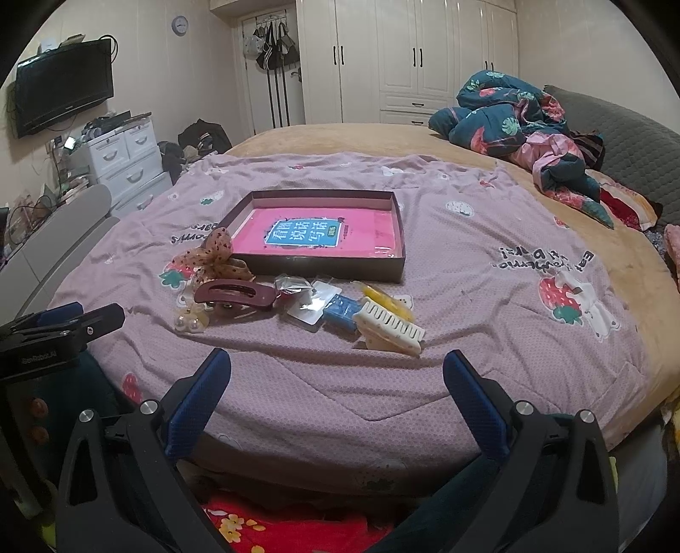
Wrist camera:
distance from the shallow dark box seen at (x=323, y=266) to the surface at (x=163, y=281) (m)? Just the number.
0.262

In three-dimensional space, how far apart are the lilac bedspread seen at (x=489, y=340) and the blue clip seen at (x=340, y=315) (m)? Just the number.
0.173

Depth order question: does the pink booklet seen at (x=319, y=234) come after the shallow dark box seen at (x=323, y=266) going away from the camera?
Yes.

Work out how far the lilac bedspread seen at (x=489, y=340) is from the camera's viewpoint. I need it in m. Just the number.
0.254

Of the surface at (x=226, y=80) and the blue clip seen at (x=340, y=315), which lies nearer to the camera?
blue clip seen at (x=340, y=315)

